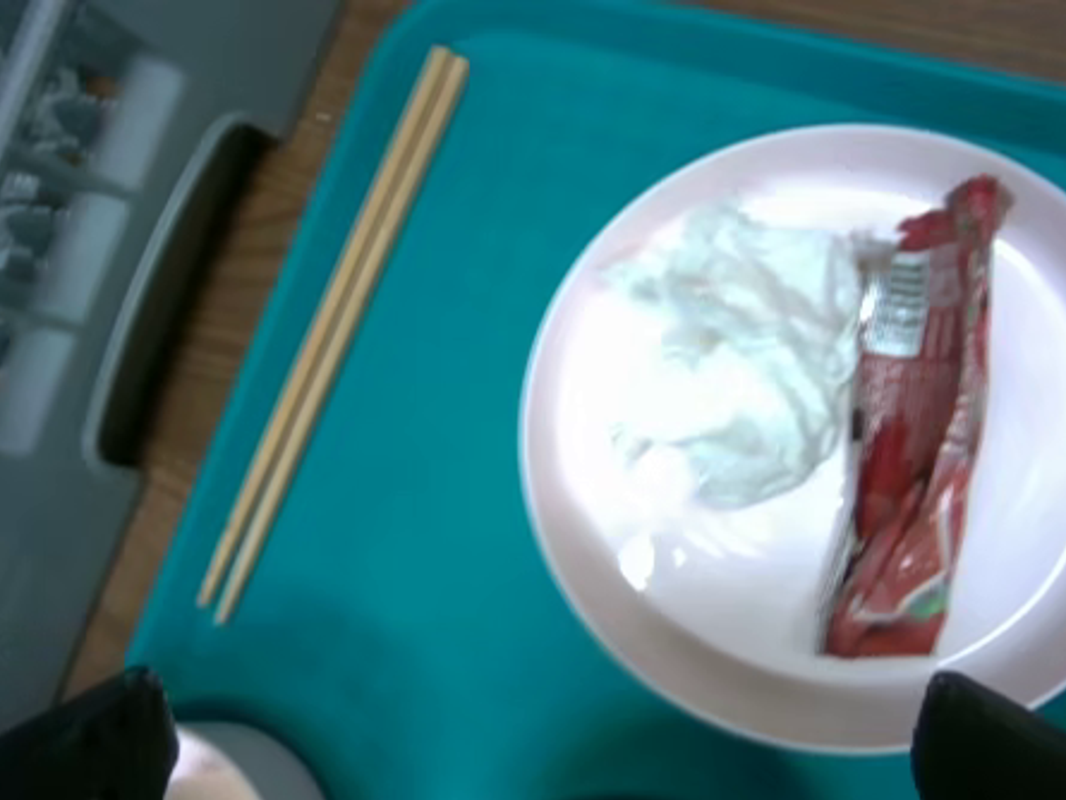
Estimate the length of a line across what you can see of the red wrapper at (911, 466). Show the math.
Actual size ≈ 12.9 cm
Opposite edges: (889, 654), (942, 209)
Size in the image = √((942 − 889)² + (654 − 209)²) = 448 px
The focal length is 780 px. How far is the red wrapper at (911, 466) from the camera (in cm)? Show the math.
Depth = focal length × actual size ÷ size in the image = 780 × 12.9 ÷ 448 = 22.5 cm
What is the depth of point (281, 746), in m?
0.28
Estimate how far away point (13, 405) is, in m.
0.27
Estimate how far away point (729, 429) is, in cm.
25.4
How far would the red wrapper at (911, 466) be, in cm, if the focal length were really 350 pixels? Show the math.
Depth = focal length × actual size ÷ size in the image = 350 × 12.9 ÷ 448 = 10.1 cm
